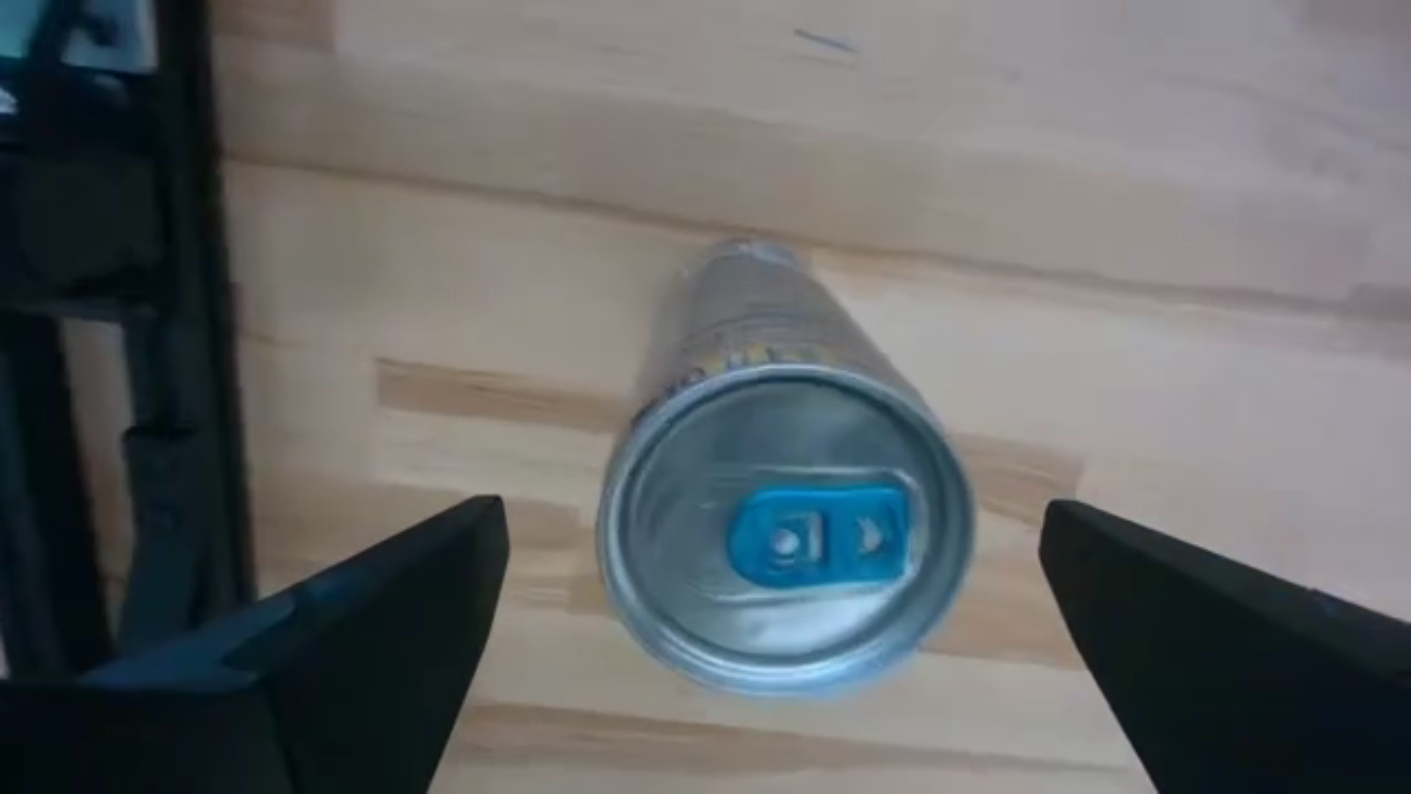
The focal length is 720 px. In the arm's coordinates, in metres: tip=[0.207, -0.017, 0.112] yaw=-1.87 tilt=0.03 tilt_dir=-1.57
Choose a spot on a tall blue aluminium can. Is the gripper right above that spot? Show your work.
Tall blue aluminium can: at (785, 530)
Where the gripper would land: (777, 530)
Gap right in the picture ≈ 0.001 m
Gap up in the picture ≈ 0.004 m
Picture right, in the arm's axes = (cos(yaw), sin(yaw)) = (cos(-1.87), sin(-1.87)) = (-0.295, -0.956)
Picture up, in the arm's axes = (-sin(yaw), cos(yaw)) = (0.956, -0.295)
Move = gap right × picture right + gap up × picture up = 0.001 × (-0.295, -0.956) + 0.004 × (0.956, -0.295) = (0.004, -0.002) m
Target = tip + move = (0.207, -0.017) + (0.004, -0.002) = (0.211, -0.019) m
Length of the move = √(0.004² + (-0.002)²) = 0.004 m
Lined up (within 0.02 m)? 0.004 < 0.02, so yes
